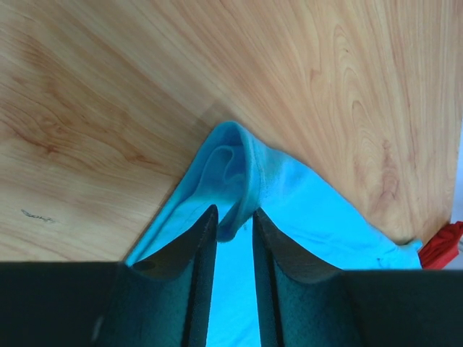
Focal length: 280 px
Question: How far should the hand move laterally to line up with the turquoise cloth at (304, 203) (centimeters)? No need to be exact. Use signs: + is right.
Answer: 6

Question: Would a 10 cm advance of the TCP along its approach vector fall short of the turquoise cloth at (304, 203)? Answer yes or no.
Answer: no

